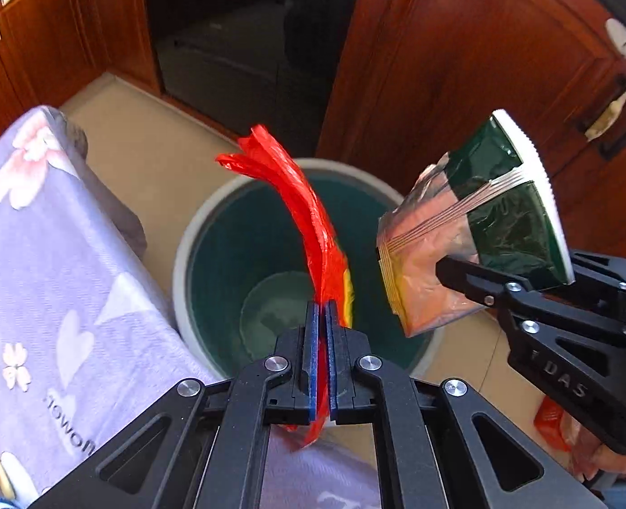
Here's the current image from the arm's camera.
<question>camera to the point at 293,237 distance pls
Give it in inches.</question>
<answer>14.1</answer>
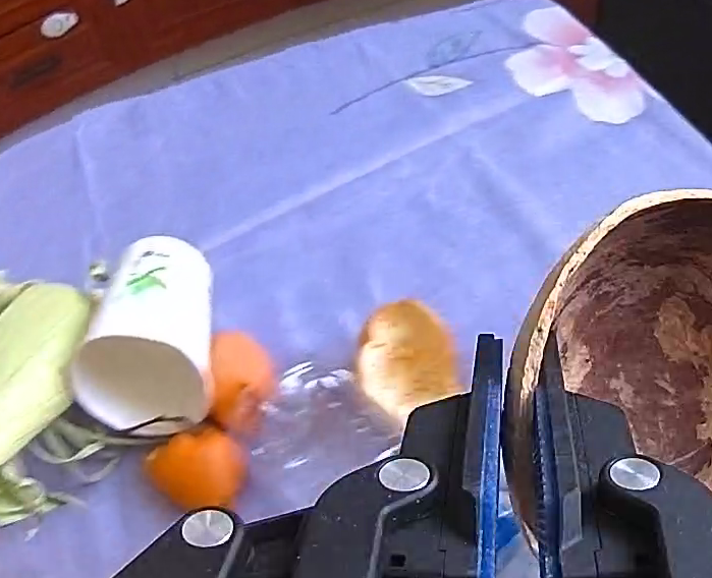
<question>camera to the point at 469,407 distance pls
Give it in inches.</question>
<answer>3.9</answer>
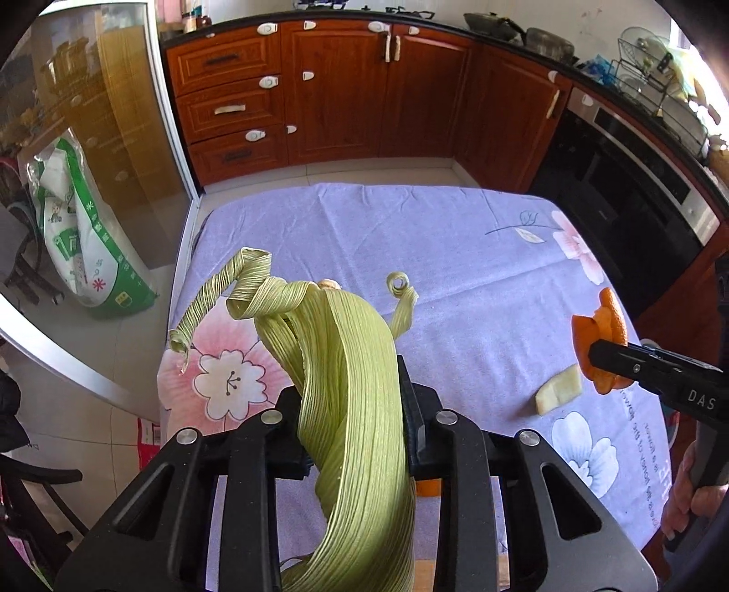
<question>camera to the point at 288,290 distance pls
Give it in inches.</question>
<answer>3.9</answer>
